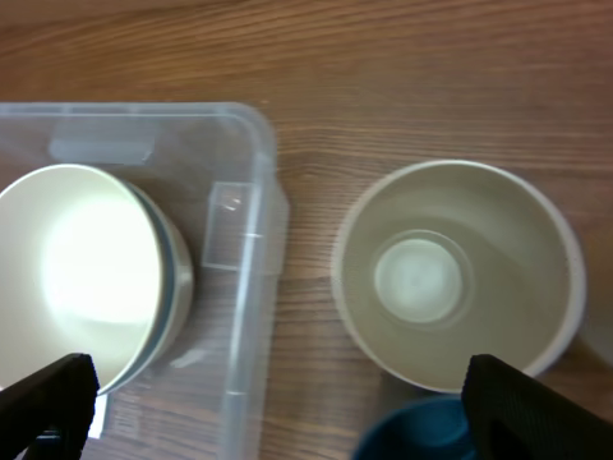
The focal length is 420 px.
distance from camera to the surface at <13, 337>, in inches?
11.7 in
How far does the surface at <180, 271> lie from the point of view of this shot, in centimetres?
29.9 cm
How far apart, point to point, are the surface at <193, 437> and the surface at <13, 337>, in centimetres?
16.4 cm
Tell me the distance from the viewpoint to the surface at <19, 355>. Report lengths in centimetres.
29.1 cm
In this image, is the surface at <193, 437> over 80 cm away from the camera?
no
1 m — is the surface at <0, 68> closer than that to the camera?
yes
